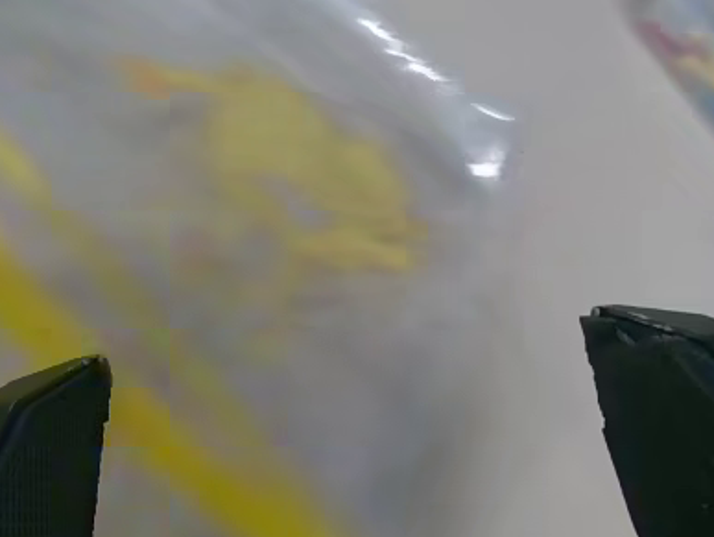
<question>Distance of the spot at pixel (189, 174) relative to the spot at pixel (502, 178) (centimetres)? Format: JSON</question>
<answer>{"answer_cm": 9.7}</answer>
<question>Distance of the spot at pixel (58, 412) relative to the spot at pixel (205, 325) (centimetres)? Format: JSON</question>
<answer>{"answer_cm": 7.2}</answer>
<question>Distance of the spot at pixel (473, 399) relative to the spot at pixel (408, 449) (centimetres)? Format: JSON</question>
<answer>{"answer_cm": 2.2}</answer>
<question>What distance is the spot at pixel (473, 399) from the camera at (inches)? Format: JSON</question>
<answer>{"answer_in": 6.6}</answer>
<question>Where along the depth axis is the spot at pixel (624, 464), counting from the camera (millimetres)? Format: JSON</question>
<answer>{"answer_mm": 90}</answer>
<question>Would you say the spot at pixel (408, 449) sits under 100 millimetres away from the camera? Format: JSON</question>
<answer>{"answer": false}</answer>
